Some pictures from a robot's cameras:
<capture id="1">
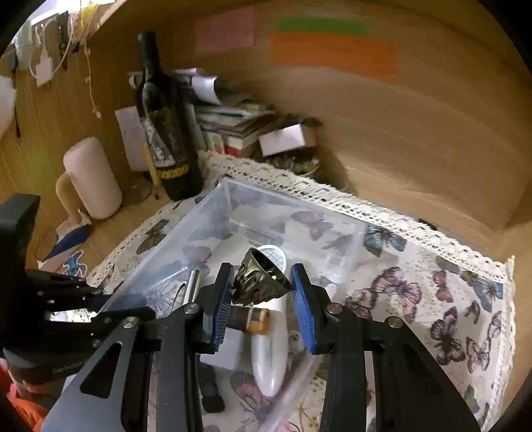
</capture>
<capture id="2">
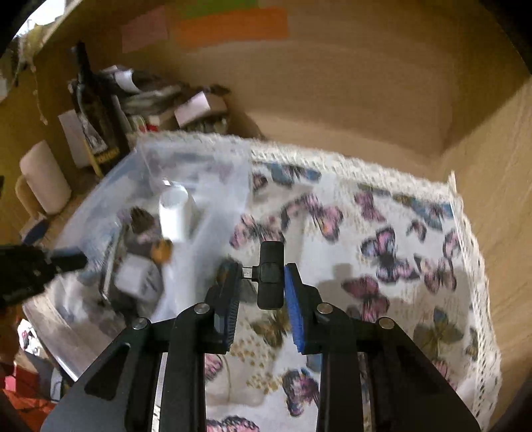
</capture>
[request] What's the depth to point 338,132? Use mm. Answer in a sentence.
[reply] I'd say 331 millimeters.
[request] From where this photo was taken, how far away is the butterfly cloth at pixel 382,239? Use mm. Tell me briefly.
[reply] 217 millimeters.
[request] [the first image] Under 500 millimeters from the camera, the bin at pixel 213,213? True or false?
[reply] True
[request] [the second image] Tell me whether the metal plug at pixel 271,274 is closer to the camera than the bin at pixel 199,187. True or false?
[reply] True
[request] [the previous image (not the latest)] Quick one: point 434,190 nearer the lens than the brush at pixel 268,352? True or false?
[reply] False
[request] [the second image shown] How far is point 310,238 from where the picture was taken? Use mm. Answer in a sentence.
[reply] It's roughly 223 millimeters from the lens.
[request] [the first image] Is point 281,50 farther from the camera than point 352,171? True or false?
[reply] False
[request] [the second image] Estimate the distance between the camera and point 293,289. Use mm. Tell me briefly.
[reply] Estimated at 91 millimeters.
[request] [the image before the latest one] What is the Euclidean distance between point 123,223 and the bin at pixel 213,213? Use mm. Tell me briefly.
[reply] About 210 millimeters apart.
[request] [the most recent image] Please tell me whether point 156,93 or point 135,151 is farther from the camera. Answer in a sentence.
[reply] Point 156,93 sits farther back.
